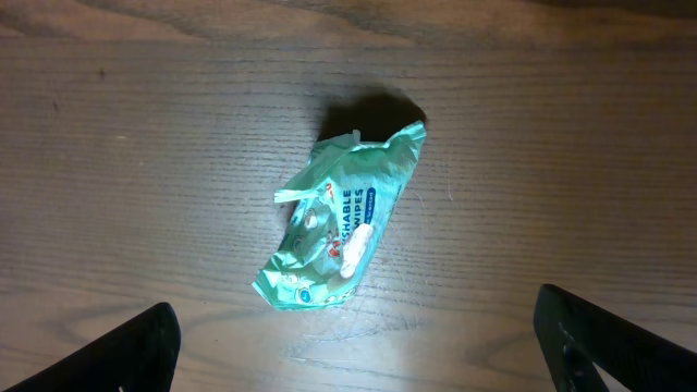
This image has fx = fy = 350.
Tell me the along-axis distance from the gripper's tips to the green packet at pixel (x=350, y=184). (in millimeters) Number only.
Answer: 72
